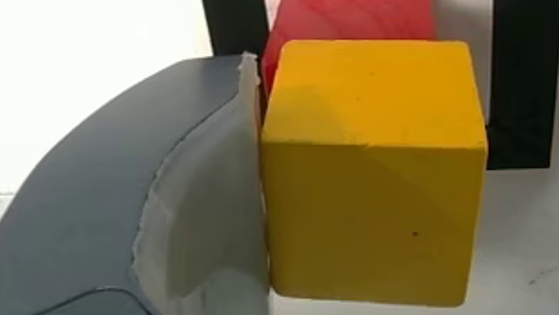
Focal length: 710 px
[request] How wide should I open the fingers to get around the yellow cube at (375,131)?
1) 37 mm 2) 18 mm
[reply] 1)
